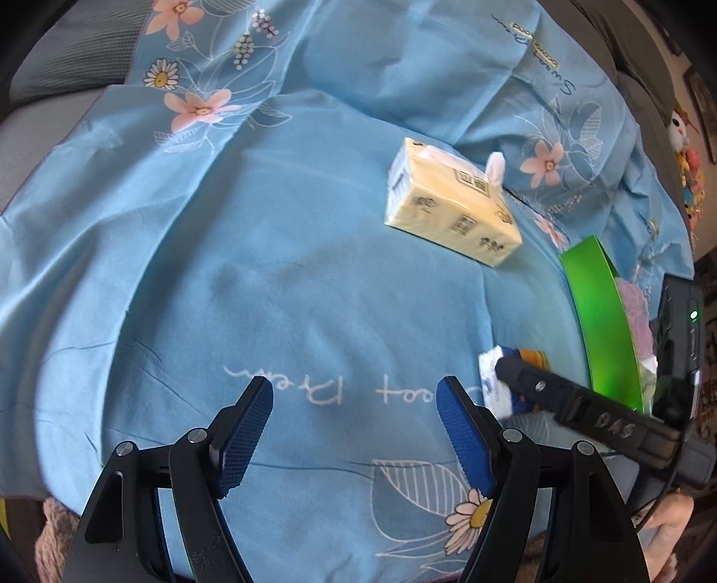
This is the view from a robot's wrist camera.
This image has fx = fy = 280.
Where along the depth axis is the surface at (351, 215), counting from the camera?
Roughly 215 mm.

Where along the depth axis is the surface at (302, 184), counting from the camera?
Roughly 214 mm.

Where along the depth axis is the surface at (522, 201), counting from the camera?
Roughly 395 mm.

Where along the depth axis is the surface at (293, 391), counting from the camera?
Roughly 141 mm.

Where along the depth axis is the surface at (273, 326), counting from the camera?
Roughly 154 mm.

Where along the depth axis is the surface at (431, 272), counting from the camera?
Roughly 217 mm.

